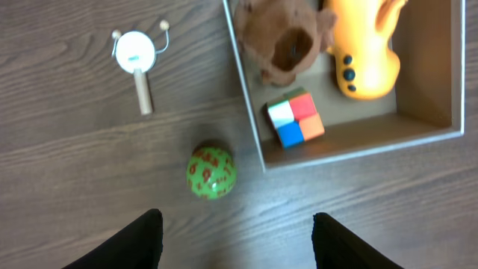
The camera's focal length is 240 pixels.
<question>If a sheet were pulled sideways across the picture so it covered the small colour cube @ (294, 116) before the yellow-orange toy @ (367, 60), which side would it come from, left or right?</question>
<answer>Left</answer>
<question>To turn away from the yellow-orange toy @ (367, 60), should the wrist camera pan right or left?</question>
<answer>Left</answer>
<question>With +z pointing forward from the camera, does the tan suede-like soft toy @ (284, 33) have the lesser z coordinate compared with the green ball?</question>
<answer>Yes</answer>
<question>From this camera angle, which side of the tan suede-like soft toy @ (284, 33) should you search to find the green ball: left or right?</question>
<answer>Left</answer>
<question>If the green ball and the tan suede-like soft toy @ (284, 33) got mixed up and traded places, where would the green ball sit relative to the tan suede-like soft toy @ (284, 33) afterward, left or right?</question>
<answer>Right</answer>
